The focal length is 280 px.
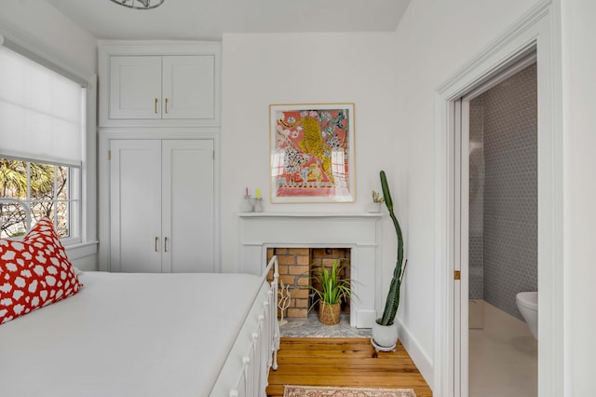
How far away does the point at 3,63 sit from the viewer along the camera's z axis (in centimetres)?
193

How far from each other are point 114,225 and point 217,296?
183 centimetres

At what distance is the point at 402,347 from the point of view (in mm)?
2281

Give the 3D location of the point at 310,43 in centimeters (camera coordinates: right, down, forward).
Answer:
(12, -144, 259)

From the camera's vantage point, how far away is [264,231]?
2.58m

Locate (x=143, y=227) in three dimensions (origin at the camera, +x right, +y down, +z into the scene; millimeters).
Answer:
(-1494, 284, 2695)

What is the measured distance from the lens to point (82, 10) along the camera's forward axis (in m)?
2.28

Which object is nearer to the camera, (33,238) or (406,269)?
(33,238)

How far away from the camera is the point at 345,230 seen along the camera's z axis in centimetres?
256

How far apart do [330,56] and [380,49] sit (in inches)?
18.4

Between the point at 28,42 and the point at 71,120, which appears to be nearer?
the point at 28,42

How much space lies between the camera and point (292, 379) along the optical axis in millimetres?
1861

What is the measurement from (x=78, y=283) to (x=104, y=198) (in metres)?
1.34

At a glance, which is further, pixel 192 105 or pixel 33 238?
pixel 192 105

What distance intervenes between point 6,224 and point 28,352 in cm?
159

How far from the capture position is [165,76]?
8.77 feet

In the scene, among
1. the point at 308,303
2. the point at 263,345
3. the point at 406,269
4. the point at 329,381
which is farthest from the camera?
the point at 308,303

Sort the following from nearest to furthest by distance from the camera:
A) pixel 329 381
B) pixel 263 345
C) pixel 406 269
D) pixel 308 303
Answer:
pixel 263 345, pixel 329 381, pixel 406 269, pixel 308 303

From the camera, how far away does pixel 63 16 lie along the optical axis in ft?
7.64

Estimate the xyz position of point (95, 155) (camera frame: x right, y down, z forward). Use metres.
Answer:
(-1.93, -0.41, 2.66)

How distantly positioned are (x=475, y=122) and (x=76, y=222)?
329cm

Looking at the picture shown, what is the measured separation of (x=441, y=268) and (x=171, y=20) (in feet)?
9.34

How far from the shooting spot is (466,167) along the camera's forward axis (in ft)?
5.39
